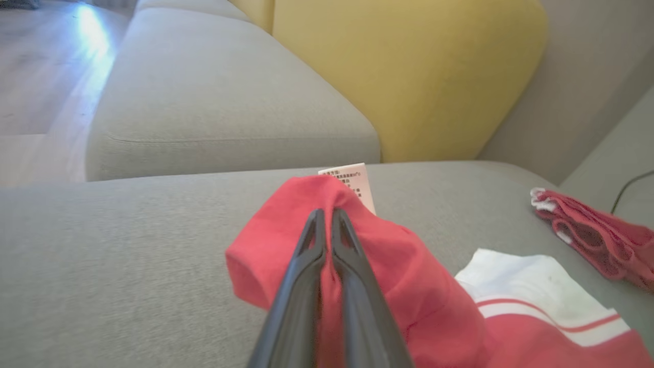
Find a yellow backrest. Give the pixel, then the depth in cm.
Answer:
(409, 77), 55.5 cm

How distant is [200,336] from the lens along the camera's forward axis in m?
0.150

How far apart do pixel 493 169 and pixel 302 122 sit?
0.403m

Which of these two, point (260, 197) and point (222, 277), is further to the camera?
point (260, 197)

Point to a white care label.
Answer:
[353,185]

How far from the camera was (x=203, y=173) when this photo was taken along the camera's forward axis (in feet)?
1.333

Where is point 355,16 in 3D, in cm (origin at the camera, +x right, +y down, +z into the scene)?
(7.9, -50.7, 69.1)

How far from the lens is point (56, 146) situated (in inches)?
29.95

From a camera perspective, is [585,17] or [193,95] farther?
[585,17]

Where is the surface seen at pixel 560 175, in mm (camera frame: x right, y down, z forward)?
(585, -50, 604)

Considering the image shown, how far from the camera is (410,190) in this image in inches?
13.30

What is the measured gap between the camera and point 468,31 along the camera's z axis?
45.5cm

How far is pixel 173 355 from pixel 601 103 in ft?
2.715

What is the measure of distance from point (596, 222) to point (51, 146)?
4.351 feet

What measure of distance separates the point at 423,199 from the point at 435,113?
30.7 centimetres

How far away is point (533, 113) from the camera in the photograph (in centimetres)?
61.1

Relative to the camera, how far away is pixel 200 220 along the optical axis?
221 millimetres

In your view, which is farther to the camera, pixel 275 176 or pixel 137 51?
pixel 137 51

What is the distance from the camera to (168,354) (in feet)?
0.458
